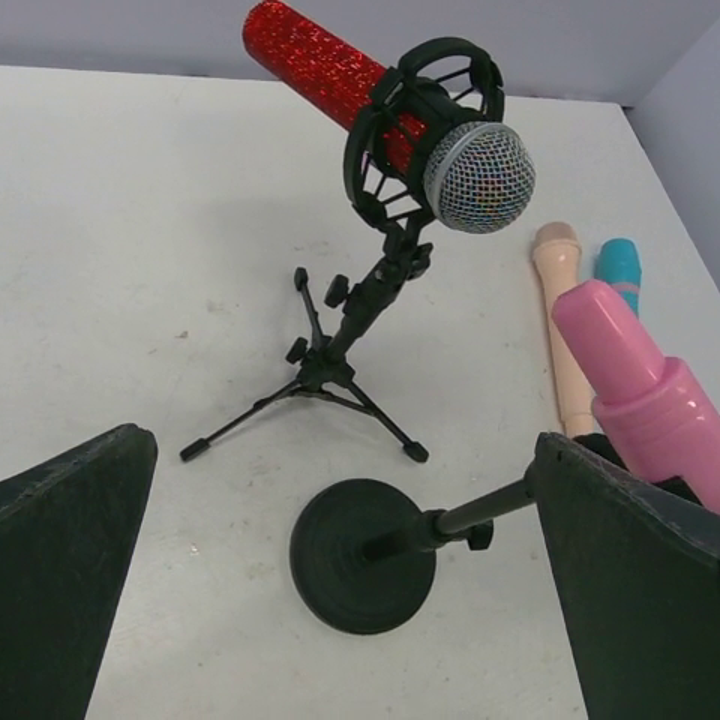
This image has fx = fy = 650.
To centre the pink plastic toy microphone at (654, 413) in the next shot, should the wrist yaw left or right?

right

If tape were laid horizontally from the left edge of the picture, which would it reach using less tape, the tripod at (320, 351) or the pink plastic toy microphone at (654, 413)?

the tripod

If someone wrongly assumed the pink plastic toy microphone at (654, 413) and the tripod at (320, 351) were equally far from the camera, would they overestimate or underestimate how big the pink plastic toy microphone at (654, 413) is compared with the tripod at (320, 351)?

overestimate

